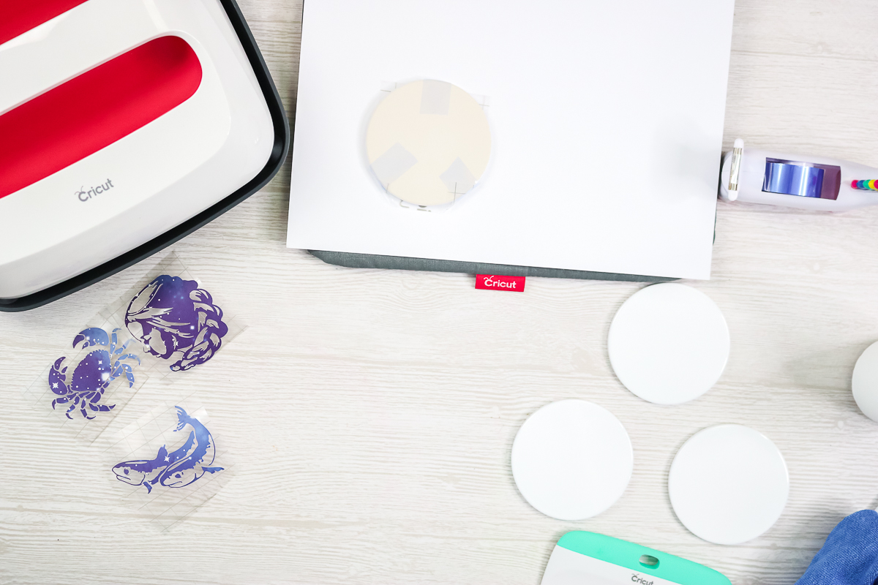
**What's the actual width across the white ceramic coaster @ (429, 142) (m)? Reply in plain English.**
That'd be about 0.094m.

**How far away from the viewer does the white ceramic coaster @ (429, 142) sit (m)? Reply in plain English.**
Around 0.468m.

